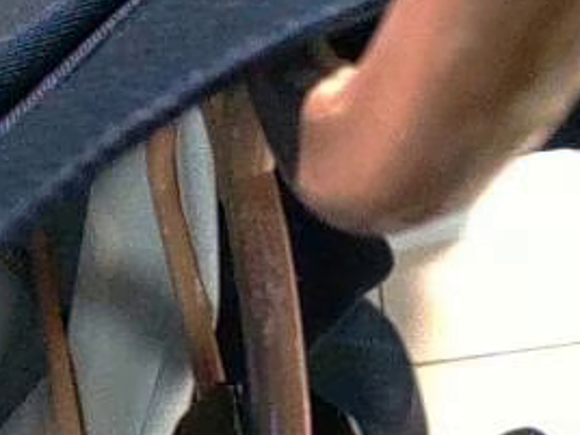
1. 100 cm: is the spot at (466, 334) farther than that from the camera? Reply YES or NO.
NO
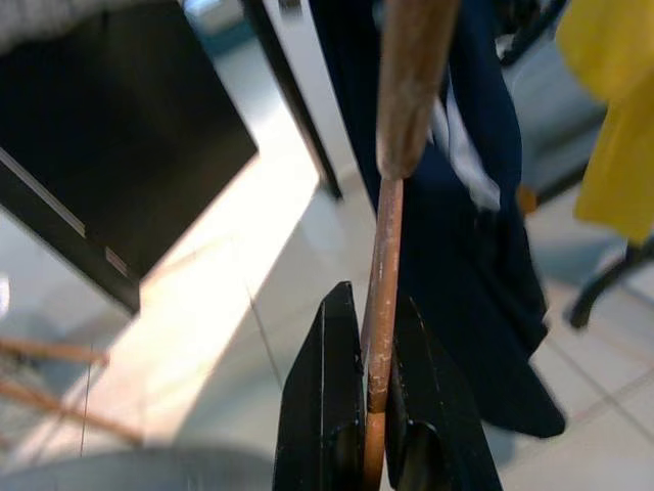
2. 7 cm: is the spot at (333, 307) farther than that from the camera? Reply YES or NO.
YES
